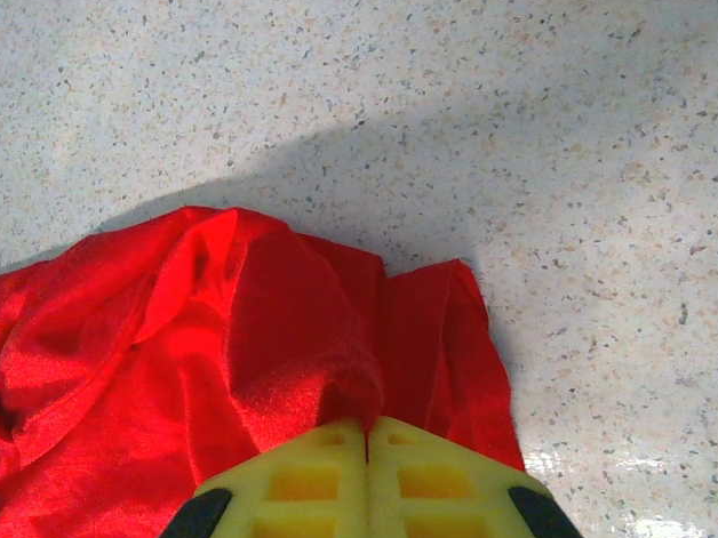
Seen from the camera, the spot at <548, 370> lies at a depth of seven inches.
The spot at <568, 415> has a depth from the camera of seven inches.
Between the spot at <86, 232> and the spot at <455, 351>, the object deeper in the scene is the spot at <86, 232>.
